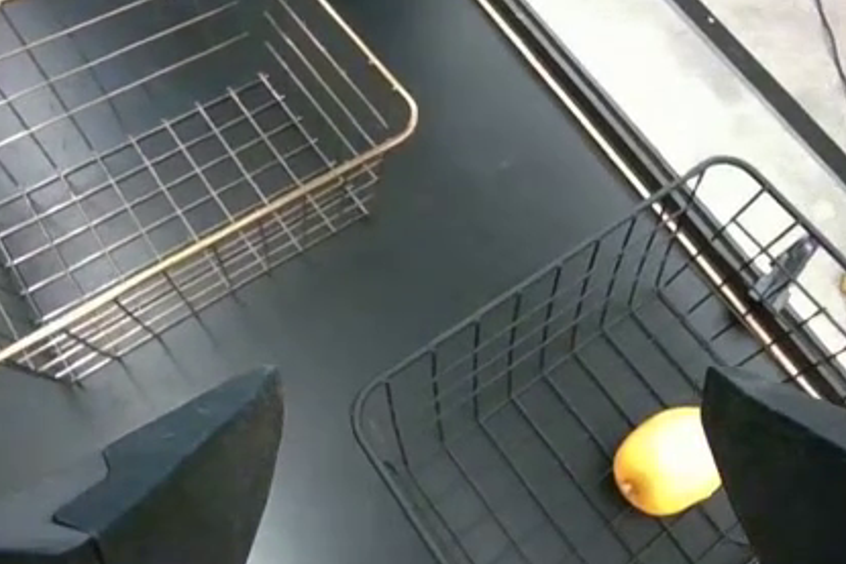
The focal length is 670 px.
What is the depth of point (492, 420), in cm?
45.2
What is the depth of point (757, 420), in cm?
9.2
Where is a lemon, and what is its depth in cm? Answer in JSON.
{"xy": [665, 469], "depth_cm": 39.2}
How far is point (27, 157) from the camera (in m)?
0.525
